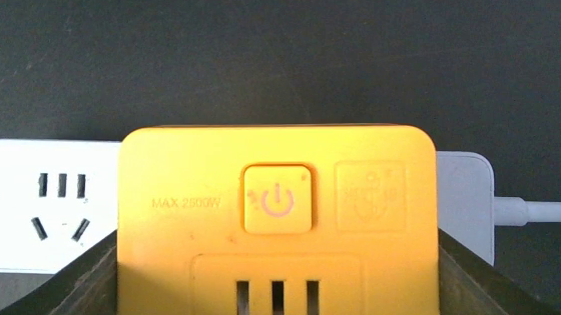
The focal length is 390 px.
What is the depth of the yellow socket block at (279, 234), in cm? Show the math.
Physical size ≈ 5.8 cm
Opposite edges: (119, 234), (437, 234)
Apparent size = 437 − 119 = 318 px
Distance = focal length × physical size ÷ apparent size = 390 × 5.8 ÷ 318 = 7.1 cm
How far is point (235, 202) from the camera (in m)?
0.071
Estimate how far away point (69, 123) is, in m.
0.164
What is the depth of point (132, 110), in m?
0.165
